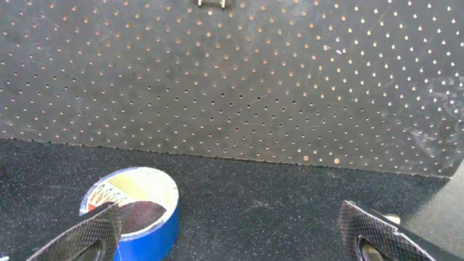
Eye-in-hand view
> What's the approach distance from the fingertips to the tape roll? Measure in cm. Digits only.
13.6
> left or right to line up w/ the pegboard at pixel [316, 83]?
right
> What advance is still needed to bring the fingertips level with the pegboard? Measure in cm. Digits only.
25.1
> How far should the hand move laterally to line up with the tape roll? Measure in cm.
left by 11.5
